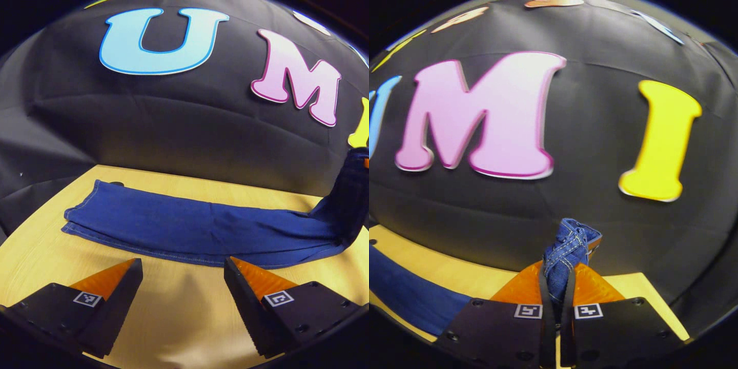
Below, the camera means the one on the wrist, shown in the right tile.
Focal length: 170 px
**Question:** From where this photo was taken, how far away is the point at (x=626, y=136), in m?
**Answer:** 0.236 meters

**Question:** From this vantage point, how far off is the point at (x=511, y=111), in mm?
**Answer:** 216 millimeters

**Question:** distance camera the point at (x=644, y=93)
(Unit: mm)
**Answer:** 209 millimeters

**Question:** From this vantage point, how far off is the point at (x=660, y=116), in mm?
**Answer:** 222 millimeters

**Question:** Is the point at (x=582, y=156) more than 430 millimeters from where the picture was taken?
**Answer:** no

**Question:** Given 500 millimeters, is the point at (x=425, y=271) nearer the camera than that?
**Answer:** yes

